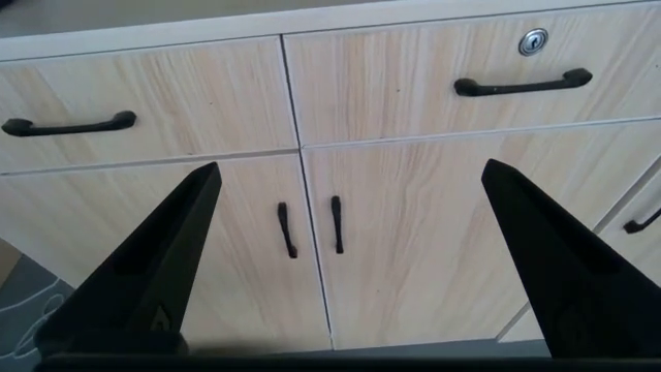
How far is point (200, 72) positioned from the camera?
294 millimetres

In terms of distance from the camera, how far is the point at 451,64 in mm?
314

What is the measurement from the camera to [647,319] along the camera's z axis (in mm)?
64

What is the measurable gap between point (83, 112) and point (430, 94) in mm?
332

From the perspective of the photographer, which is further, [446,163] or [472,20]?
[446,163]

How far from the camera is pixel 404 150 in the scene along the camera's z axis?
38.4 cm

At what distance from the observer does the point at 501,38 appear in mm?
296

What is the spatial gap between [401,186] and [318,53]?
0.21 m

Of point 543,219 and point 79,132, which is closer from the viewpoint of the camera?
point 543,219

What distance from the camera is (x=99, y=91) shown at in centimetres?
29.9

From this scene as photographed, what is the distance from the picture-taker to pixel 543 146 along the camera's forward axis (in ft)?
1.33

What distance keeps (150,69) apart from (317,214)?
0.25 m

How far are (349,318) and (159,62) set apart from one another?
2.068 feet

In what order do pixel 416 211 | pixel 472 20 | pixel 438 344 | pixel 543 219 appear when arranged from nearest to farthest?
pixel 543 219 → pixel 472 20 → pixel 416 211 → pixel 438 344

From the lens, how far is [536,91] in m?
0.32

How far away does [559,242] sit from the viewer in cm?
8.3

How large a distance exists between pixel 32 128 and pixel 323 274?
0.42 metres

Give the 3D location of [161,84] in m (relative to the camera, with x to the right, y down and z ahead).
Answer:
(-0.148, -0.091, 0.298)

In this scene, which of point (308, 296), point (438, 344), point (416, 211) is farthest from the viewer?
point (438, 344)

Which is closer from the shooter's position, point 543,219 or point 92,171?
point 543,219

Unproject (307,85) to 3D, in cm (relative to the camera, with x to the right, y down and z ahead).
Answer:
(-2.0, -9.3, 31.1)

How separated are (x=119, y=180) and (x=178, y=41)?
192mm

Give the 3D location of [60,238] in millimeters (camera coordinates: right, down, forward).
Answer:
(-373, 72, 465)
